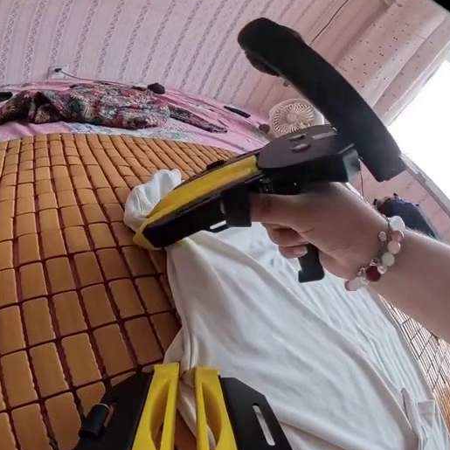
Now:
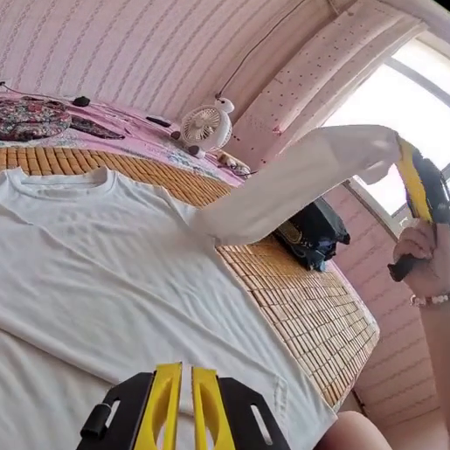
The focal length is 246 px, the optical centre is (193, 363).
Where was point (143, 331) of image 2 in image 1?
[362, 389]
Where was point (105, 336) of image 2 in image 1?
[344, 400]
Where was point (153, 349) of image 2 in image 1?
[371, 406]
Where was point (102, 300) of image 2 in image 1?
[330, 356]
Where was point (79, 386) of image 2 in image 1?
out of view
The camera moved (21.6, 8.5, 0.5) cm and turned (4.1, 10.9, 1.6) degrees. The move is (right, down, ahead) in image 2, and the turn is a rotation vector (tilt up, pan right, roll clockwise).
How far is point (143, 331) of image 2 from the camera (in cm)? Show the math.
In image 1: (362, 389)
Lens distortion: too large to triangulate
Estimated depth ≈ 28.9 cm
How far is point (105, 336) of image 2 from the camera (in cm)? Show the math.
In image 1: (344, 400)
Lens distortion: too large to triangulate
Estimated depth ≈ 26.0 cm
